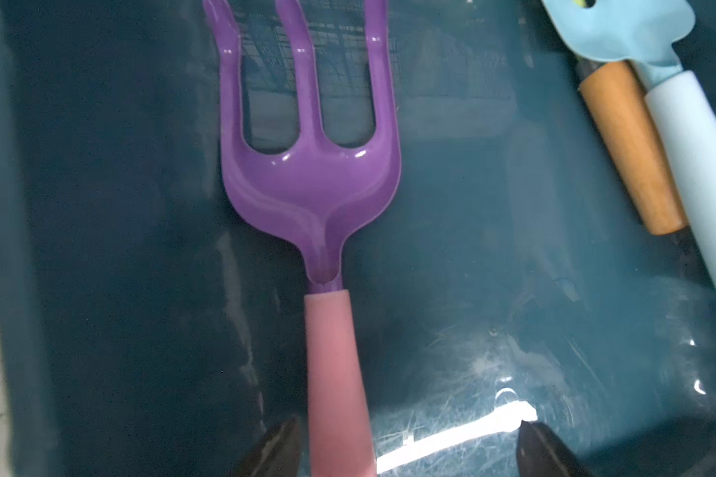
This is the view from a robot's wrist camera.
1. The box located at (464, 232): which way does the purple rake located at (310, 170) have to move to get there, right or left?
right
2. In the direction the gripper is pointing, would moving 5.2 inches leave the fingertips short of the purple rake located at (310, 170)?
No.
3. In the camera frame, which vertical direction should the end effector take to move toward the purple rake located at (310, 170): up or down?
up
